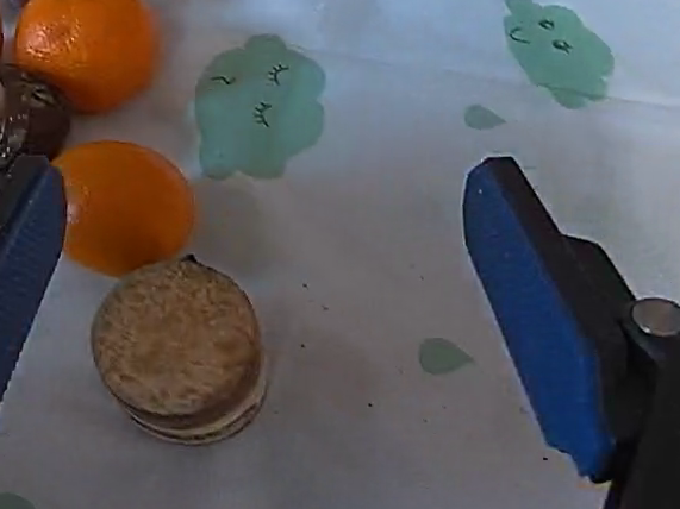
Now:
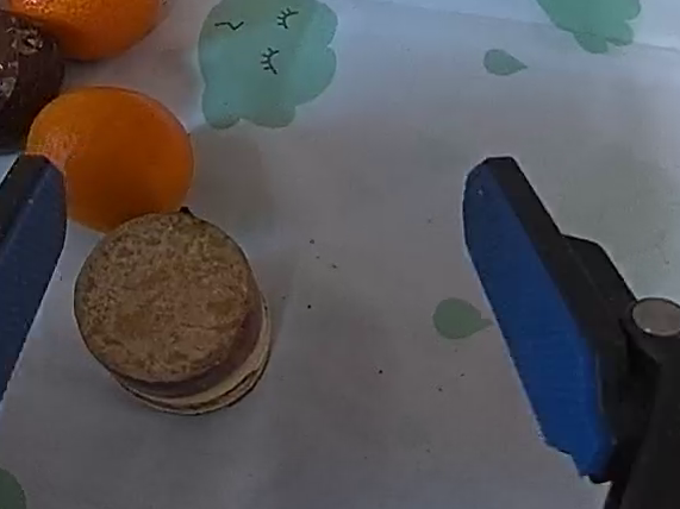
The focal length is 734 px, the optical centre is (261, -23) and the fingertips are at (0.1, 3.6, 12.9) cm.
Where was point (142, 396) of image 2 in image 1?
[153, 428]
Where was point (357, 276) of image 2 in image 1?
[347, 317]
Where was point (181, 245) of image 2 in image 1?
[190, 290]
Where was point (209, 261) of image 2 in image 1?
[216, 304]
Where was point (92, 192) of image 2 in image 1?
[103, 240]
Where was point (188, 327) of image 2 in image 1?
[198, 365]
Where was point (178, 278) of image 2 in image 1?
[187, 320]
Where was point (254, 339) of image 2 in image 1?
[256, 376]
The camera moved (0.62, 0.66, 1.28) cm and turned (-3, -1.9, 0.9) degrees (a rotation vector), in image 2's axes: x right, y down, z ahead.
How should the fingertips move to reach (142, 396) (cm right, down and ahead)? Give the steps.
Match in image 1: (153, 428)
Lens distortion: noticeable, but triangulation still works here
Corrected for the turn = (153, 428) rotated by (3, 1.9, -0.9) degrees = (187, 376)
Parallax in x = 187 - 142 = 45 px
Pixels from centre = 187 - 261 = -74 px
Depth = (focal length * move right - pixels from centre * move ahead) / parallax = (734 * 0.62 - (-74) * 1.28) / 45 = (455.08 - (-94.72)) / 45 = 549.8 / 45 = 12.2 cm
Right of the camera ~ -2.3 cm
Down from the camera ~ 8.0 cm
Offset = (right, down, depth) - fingertips = (-2.3, 8.0, 12.2) - (0.1, 3.6, 12.9) = (-2.4, 4.4, -0.7) cm
Between the fingers? no
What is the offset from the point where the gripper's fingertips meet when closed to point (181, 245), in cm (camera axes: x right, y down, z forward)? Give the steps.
Match in image 1: (190, 290)
Lens distortion: noticeable, but triangulation still works here
Corrected for the turn = (190, 290) rotated by (3, 1.9, -0.9) degrees = (220, 246)
Parallax in x = 220 - 181 = 39 px
Pixels from centre = 220 - 261 = -41 px
Depth = (focal length * move right - pixels from centre * move ahead) / parallax = (734 * 0.62 - (-41) * 1.28) / 39 = (455.08 - (-52.48)) / 39 = 507.56 / 39 = 13.0 cm
Right of the camera ~ -1.5 cm
Down from the camera ~ 5.0 cm
Offset = (right, down, depth) - fingertips = (-1.5, 5.0, 13.0) - (0.1, 3.6, 12.9) = (-1.6, 1.4, 0.1) cm
Between the fingers? maybe
